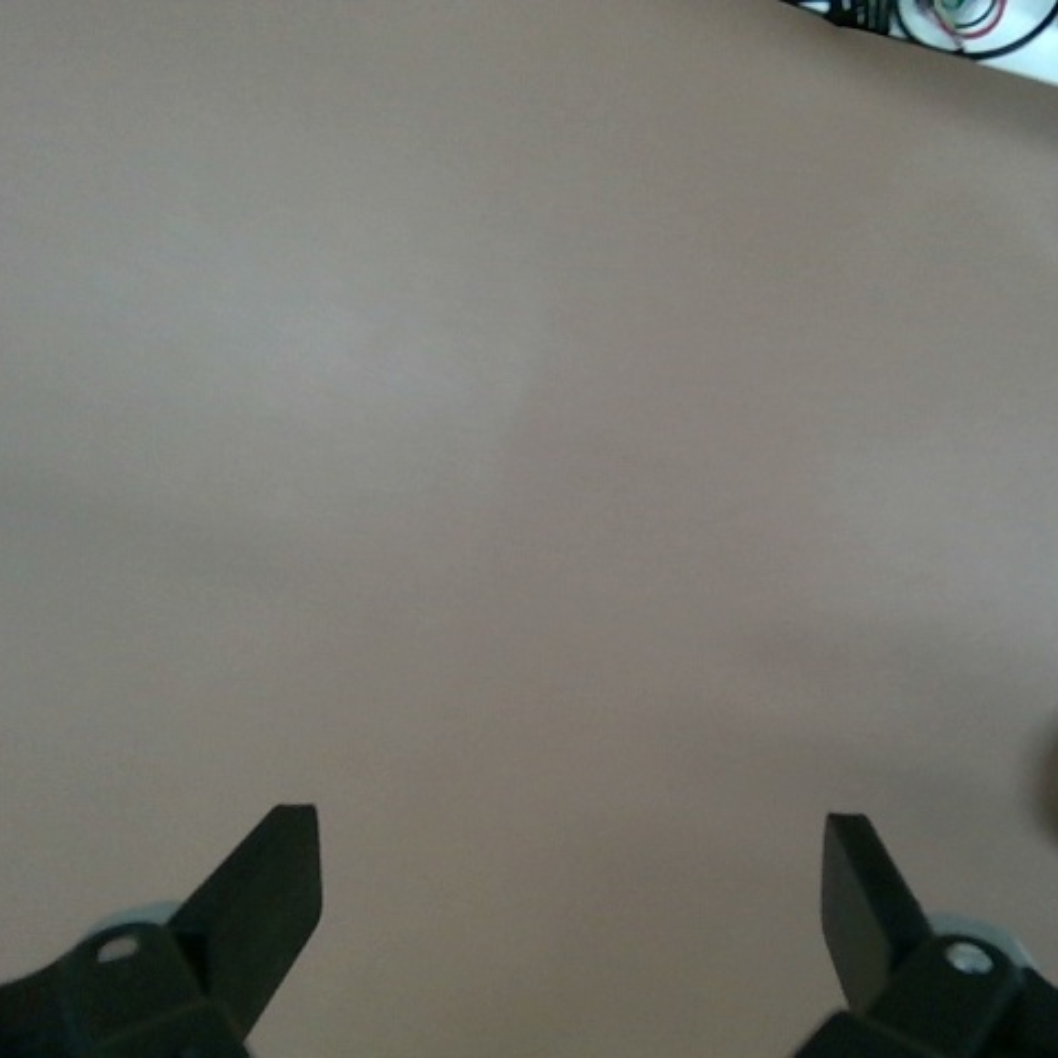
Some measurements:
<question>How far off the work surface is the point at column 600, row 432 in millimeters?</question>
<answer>Its height is 0 millimeters.</answer>
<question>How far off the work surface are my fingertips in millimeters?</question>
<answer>The drop is 430 millimeters.</answer>
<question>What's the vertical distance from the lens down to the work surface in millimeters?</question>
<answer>The camera is at 591 millimeters.</answer>
